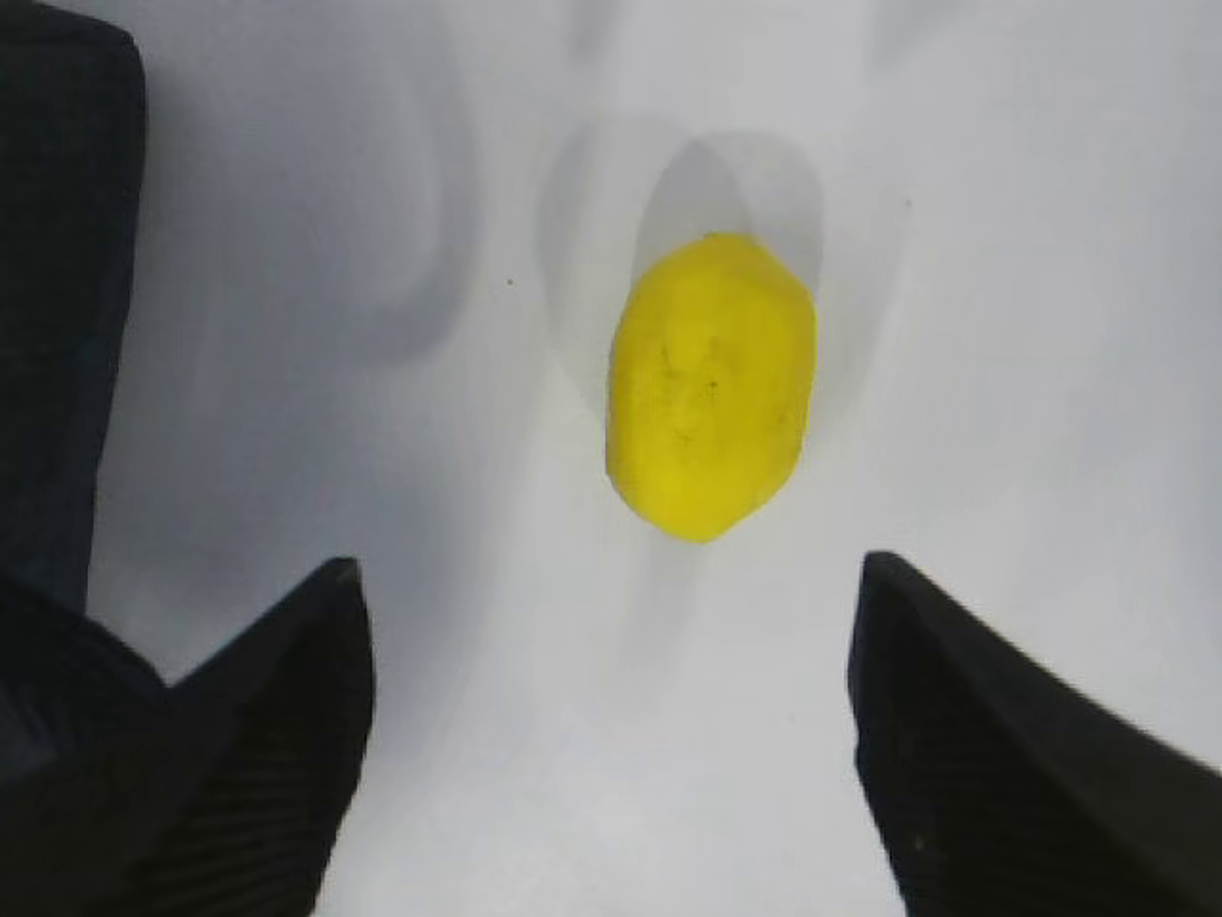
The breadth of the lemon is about 4 centimeters.
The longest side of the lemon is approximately 7 centimeters.
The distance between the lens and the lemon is 19 centimeters.
